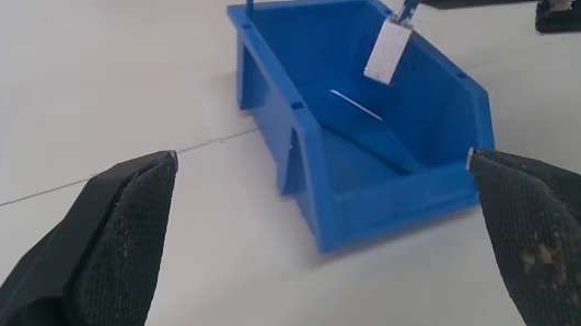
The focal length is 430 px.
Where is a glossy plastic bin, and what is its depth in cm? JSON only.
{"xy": [315, 159], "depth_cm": 21.8}
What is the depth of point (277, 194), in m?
0.282
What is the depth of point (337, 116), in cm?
34.3
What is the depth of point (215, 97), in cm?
35.0
